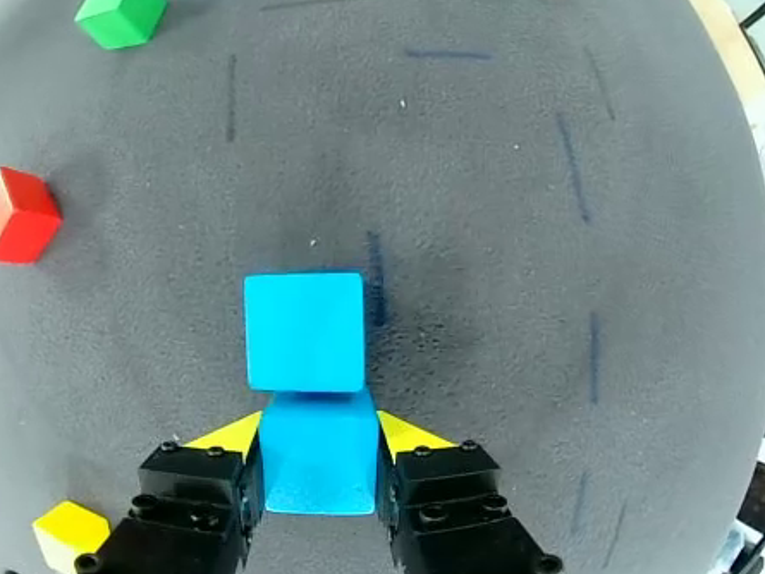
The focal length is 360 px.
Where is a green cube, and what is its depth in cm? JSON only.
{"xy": [121, 12], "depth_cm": 10.3}
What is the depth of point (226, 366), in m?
0.12
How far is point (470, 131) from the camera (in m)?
0.12
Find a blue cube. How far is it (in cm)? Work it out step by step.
Pixel: (305, 318)
Edge pixels: (303, 273), (306, 390)
Size in the image = √((306 - 303)² + (390 - 273)²) = 117 px
True size ≈ 2.9 cm
Depth = focal length × true size / size in the image = 360 × 2.9 / 117 = 8.9 cm
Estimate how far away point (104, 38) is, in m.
0.12
